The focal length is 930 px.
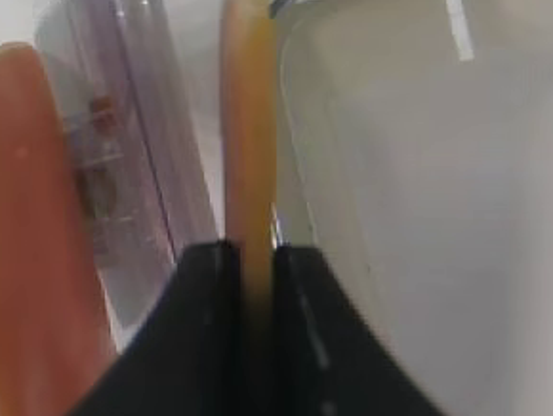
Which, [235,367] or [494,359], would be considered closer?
[235,367]

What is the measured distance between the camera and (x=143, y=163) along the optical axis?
22.6 centimetres

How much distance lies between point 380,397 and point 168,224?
0.151m

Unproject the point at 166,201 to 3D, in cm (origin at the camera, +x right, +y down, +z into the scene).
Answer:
(-2.7, -0.2, 22.9)

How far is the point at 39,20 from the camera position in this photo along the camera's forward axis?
217 mm

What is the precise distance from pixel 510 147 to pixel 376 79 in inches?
1.51

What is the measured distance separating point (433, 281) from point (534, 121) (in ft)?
0.158

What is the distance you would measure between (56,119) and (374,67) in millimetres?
78

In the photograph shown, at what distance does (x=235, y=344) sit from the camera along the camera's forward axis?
10.4cm

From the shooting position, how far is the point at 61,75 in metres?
0.221

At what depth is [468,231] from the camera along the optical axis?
24.3cm

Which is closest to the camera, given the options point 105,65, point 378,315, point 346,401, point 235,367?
point 346,401

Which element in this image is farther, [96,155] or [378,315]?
[378,315]

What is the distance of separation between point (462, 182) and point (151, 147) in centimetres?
7.9

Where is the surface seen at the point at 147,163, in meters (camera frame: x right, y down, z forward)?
(-0.031, -0.011, 0.227)

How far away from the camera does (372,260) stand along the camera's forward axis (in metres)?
0.244

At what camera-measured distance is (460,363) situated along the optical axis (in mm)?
255

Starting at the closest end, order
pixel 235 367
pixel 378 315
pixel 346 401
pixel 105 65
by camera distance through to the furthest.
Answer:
pixel 346 401
pixel 235 367
pixel 105 65
pixel 378 315

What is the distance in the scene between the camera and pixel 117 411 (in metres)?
0.082

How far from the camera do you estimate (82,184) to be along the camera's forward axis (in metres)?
0.226

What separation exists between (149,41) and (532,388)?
0.136 metres

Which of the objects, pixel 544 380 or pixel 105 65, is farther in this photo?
pixel 544 380

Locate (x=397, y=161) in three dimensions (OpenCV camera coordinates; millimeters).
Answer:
(30, -12, 236)
